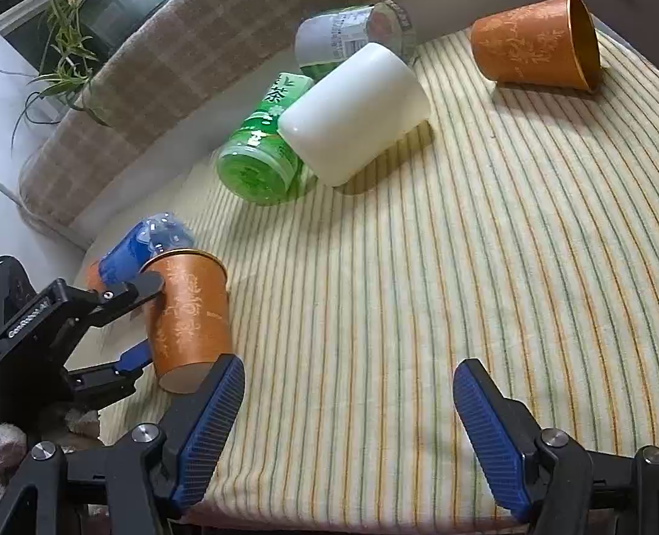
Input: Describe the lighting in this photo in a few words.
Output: Soft, fairly even light.
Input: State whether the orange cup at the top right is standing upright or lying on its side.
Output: The orange cup at the top right is lying on its side.
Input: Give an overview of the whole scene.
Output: Several cups, bottles and containers sit on a surface covered with a striped cloth. Black gripper fingers with ridged blue pads reach in from the bottom, and another black gripper is at the left beside an orange patterned cup. A checkered fabric and some green leaves are visible at the upper left.
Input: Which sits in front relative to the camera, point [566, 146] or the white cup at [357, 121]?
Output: point [566, 146]
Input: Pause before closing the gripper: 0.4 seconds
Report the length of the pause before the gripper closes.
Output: The pause before the gripper closes is 0.4 seconds.
